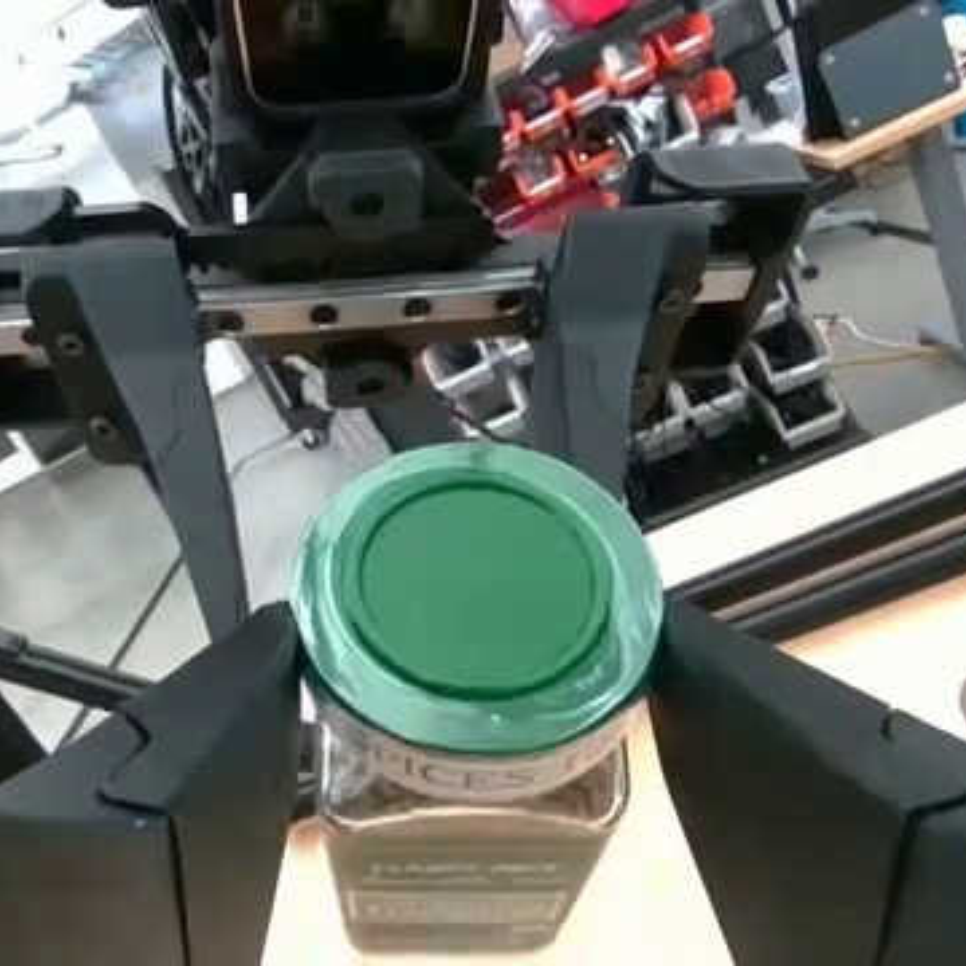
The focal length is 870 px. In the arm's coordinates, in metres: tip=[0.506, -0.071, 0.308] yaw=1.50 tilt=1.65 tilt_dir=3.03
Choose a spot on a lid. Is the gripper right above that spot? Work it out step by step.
Lid: pixel (470, 597)
Going straight down, the gripper lands at: (471, 635)
Error right in the picture ≈ 0.002 m
Error up in the picture ≈ -0.007 m (measured parallel to the ground, though from here the point appears above the landing spot)
Picture right, in the arm's axes = (cos(yaw), sin(yaw)) = (cos(1.50), sin(1.50)) = (0.071, 0.997)
Picture up, in the arm's axes = (-sin(yaw), cos(yaw)) = (-0.997, 0.071)
Move = error right × picture right + error up × picture up = 0.002 × (0.071, 0.997) + (-0.007) × (-0.997, 0.071) = (0.007, 0.001) m
Target = tip + move = (0.506, -0.071) + (0.007, 0.001) = (0.513, -0.070) m
Length of the move = √(0.007² + 0.001²) = 0.007 m
Lined up (within 0.02 m)? 0.007 < 0.02, so yes
